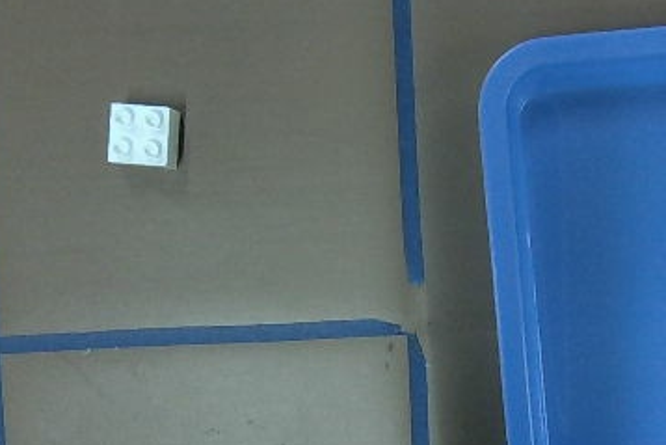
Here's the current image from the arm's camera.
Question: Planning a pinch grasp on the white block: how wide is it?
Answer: Around 0.036 meters

